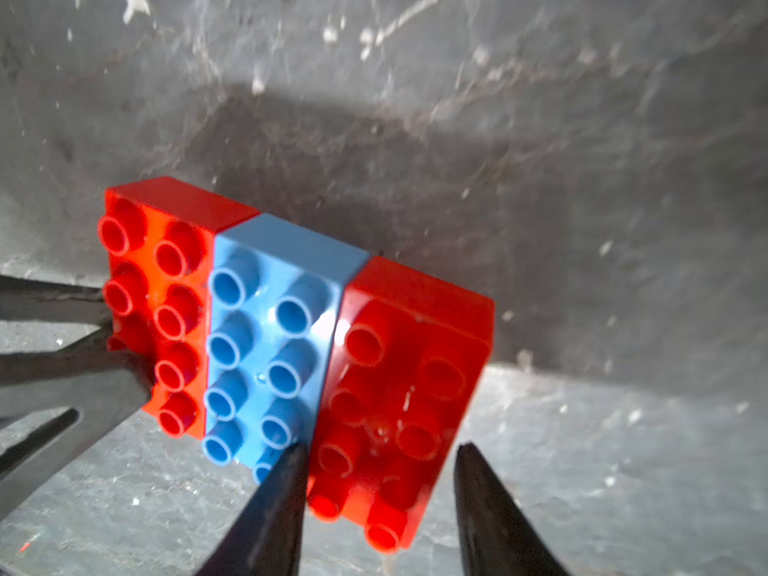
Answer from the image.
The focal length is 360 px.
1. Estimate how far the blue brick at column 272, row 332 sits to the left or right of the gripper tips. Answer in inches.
Left by 1.1 inches
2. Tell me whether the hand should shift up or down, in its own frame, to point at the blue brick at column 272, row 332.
Up
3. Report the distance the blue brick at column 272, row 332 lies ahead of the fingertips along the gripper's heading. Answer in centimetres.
About 0.6 centimetres
